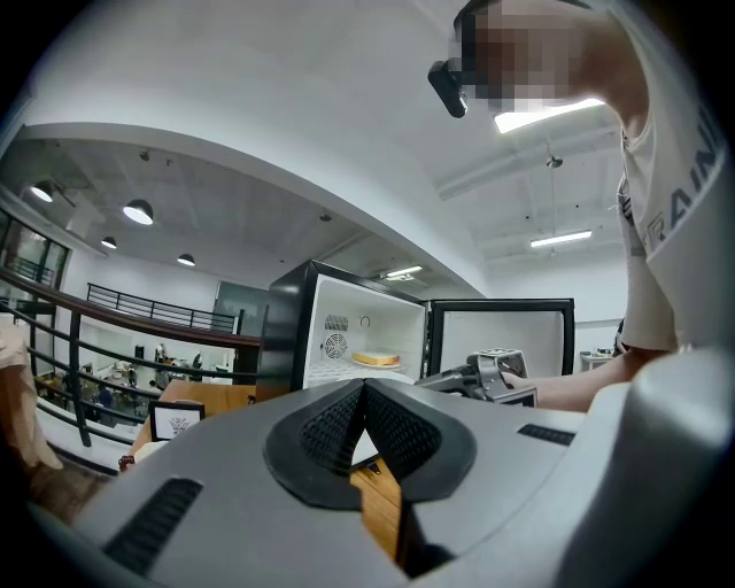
1. depth of the spot at [309, 223]
3.11 m
2. The spot at [232, 172] vs the spot at [210, 250]: is the first one nearer the camera? (Y/N)
Y
3. How far is the spot at [309, 223] located from the spot at [232, 172]?
1.59 m
